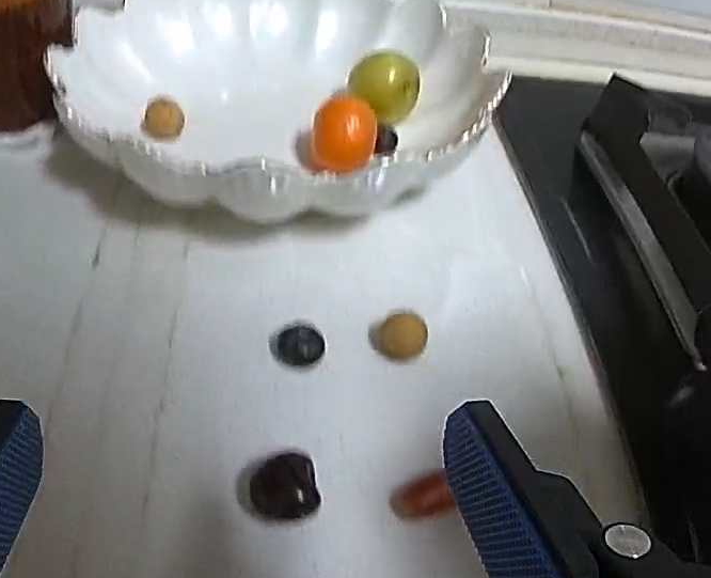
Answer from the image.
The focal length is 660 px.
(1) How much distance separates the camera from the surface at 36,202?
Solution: About 36.2 centimetres.
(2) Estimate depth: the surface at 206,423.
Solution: About 27.5 centimetres.
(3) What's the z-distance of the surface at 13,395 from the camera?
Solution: About 26.9 centimetres.
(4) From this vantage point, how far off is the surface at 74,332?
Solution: About 30.0 centimetres.
